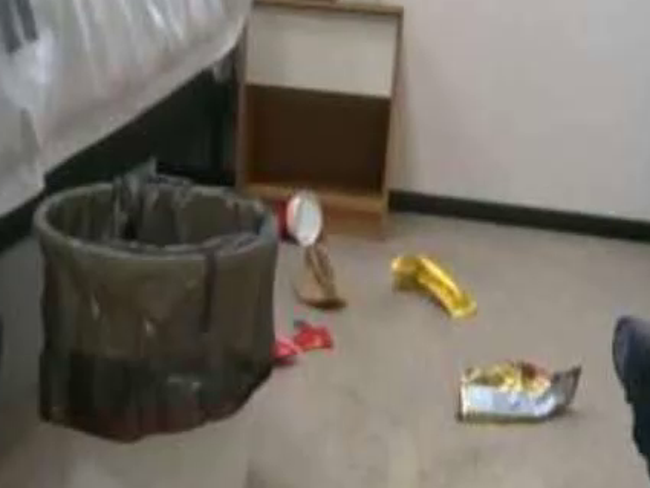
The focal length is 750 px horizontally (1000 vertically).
<question>Of the surface at <195, 225> and the surface at <360, 109>, which lies nearer to the camera?
(a) the surface at <195, 225> (b) the surface at <360, 109></question>
<answer>a</answer>
<question>Of the surface at <14, 5> and the surface at <640, 133>, which lies nearer to the camera?
(a) the surface at <640, 133> (b) the surface at <14, 5></question>
<answer>b</answer>
<question>Which sits in front relative to the camera, the surface at <224, 2> or the surface at <516, 187>?
(a) the surface at <224, 2> (b) the surface at <516, 187></question>
<answer>a</answer>
<question>Need depth of the surface at <118, 280> from the camera.
(a) 8.0 ft (b) 4.0 ft (c) 2.0 ft</question>
<answer>c</answer>
<question>I need the actual distance from the surface at <118, 280> to the surface at <516, 187>, not the on-screen one.
(a) 5.4 ft (b) 3.7 ft</question>
<answer>a</answer>
